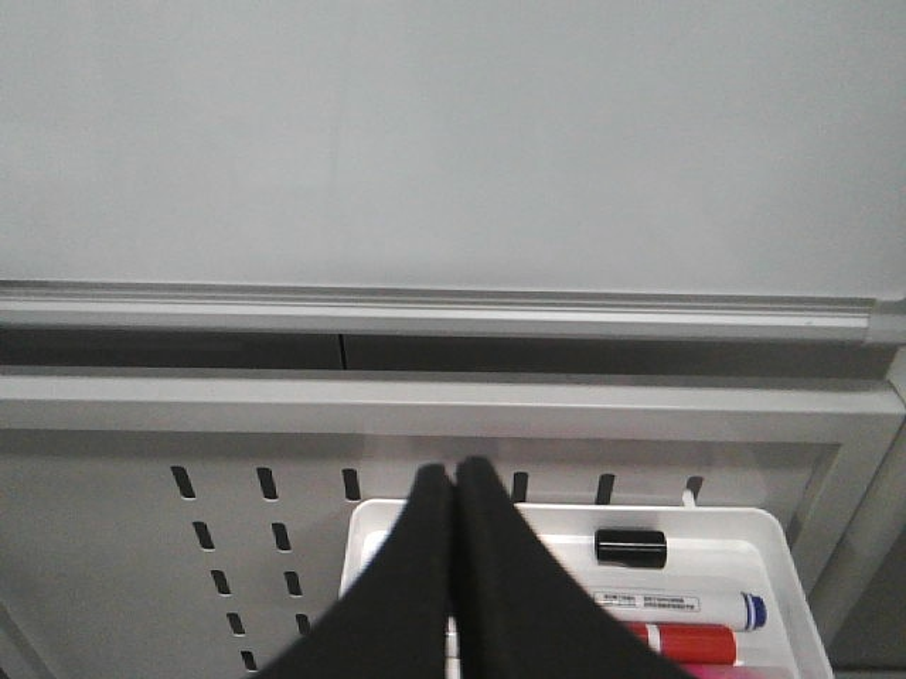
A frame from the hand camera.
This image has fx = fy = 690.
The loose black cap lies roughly 23.2 cm from the fingertips.
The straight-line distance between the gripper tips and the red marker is 22.2 cm.
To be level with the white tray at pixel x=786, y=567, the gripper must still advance 15.4 cm.
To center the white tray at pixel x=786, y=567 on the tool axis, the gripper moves 14.8 cm to the right and 14.1 cm down.
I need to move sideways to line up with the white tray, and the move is 14.8 cm to the right.
